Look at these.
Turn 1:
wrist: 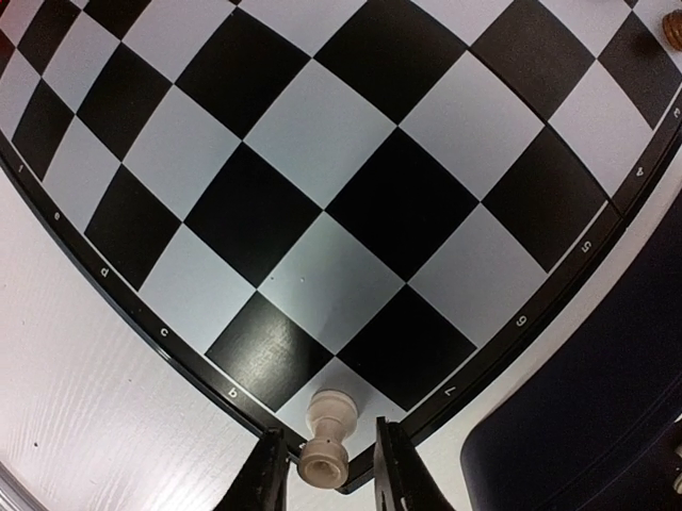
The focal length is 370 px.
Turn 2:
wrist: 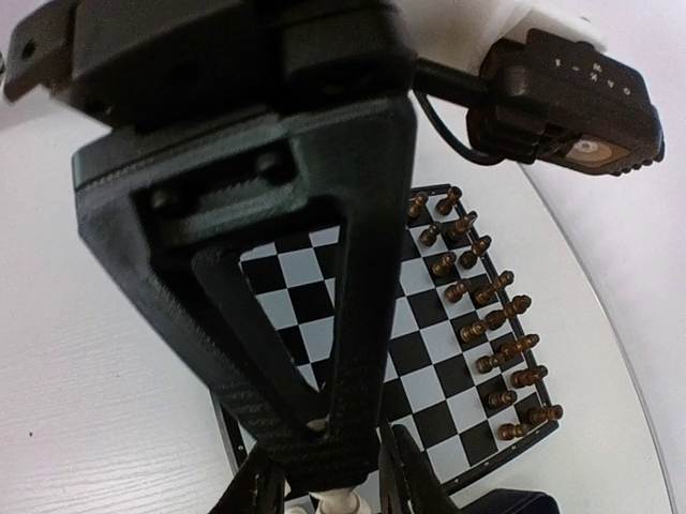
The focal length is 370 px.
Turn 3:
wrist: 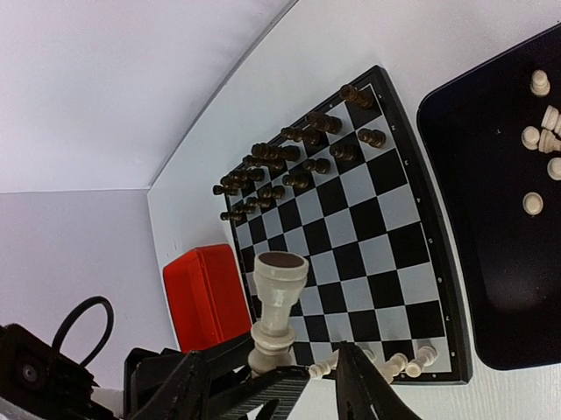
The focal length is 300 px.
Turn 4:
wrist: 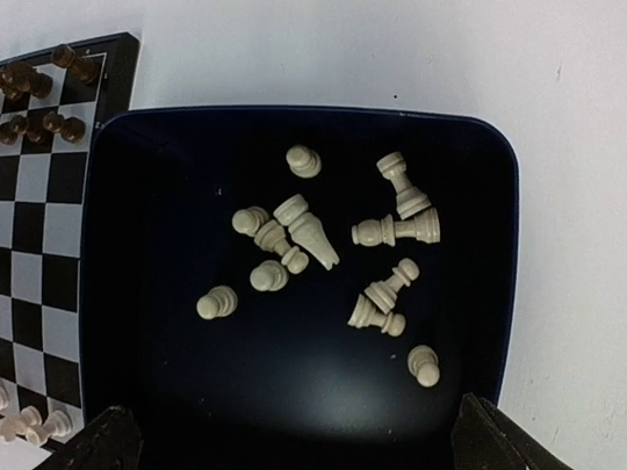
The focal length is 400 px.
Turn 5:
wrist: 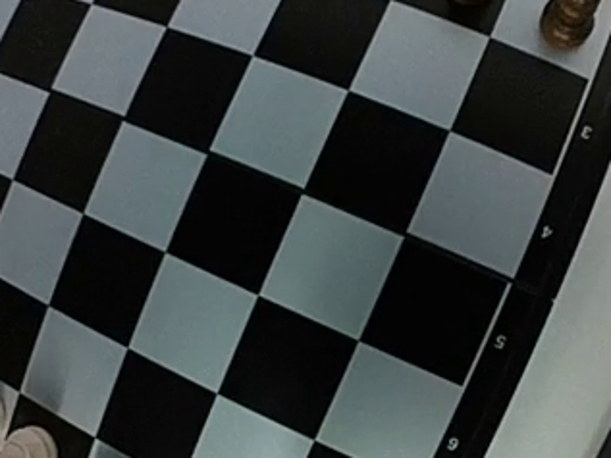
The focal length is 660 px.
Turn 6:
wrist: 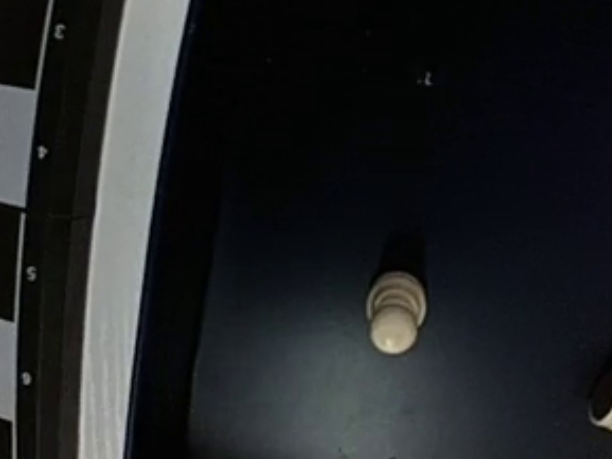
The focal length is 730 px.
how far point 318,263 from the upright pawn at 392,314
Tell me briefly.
Somewhere around 32 mm.
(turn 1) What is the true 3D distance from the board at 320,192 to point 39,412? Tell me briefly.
Somewhere around 214 mm.
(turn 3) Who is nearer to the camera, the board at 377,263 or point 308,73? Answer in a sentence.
I'd say the board at 377,263.
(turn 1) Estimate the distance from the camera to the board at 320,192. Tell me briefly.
Close to 102 mm.
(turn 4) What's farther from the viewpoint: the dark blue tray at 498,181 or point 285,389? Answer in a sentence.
Point 285,389 is more distant.
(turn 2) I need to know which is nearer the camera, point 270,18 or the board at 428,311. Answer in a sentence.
It looks like point 270,18 is nearer.
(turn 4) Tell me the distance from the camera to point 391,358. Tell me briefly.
About 197 mm from the camera.
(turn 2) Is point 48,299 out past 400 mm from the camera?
no
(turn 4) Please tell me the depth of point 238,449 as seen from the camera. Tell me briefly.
About 201 mm from the camera.
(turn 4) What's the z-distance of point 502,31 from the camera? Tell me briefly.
Around 194 mm.
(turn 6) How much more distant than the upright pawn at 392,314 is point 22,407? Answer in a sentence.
My estimate is 33 mm.
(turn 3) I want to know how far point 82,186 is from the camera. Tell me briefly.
Estimated at 690 mm.
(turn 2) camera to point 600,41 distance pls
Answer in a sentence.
I'd say 64 mm.
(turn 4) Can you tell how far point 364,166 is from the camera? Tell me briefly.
201 mm or so.
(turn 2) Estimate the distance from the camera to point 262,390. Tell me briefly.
Approximately 72 mm.
